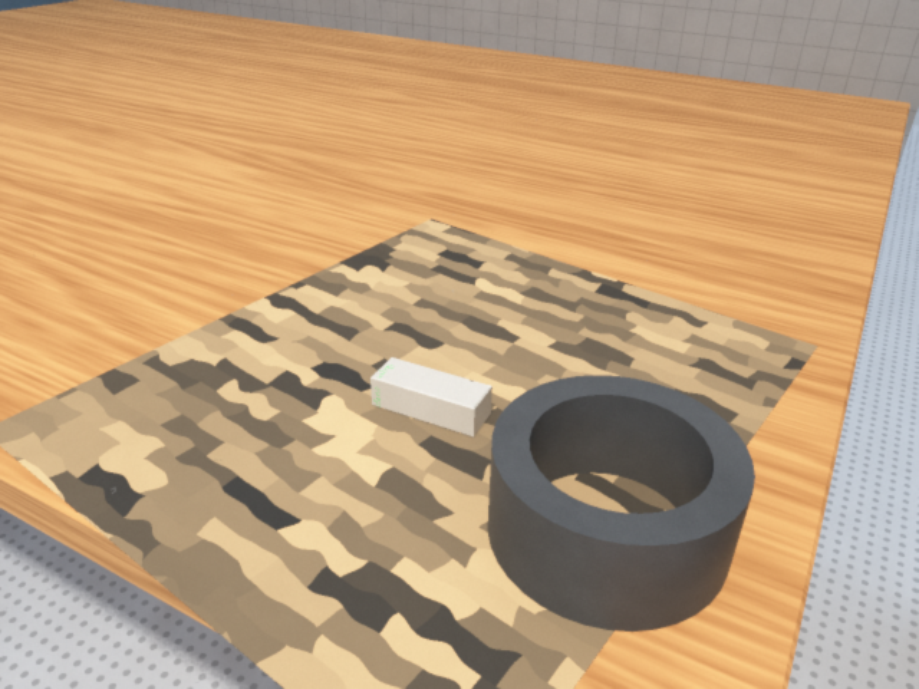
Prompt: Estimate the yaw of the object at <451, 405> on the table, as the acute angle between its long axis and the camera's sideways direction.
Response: Approximately 26 degrees

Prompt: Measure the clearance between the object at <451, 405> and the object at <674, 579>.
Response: Approximately 1.3 inches

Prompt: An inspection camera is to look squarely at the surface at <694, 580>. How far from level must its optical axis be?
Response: Approximately 0 degrees

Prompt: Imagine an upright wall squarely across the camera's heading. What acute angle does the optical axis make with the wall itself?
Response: Approximately 58 degrees

